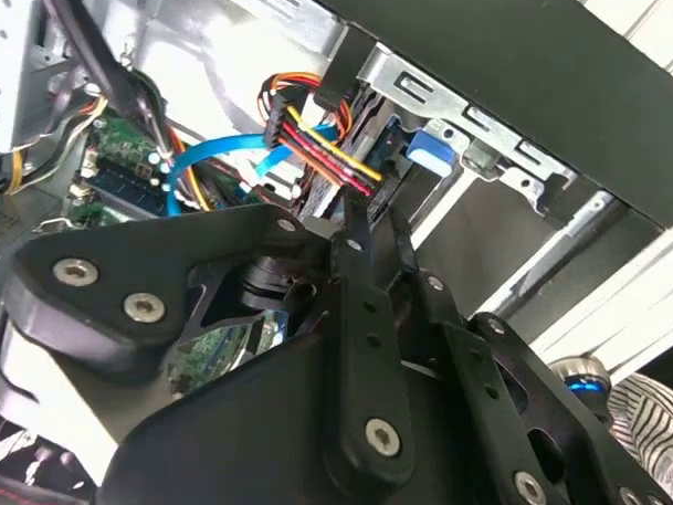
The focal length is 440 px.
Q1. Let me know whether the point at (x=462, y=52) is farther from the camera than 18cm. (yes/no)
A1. no

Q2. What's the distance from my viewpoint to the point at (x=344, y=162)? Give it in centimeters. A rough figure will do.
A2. approximately 17cm

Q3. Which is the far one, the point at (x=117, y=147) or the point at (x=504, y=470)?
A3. the point at (x=117, y=147)

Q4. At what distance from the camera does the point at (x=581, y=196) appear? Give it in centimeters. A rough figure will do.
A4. approximately 15cm

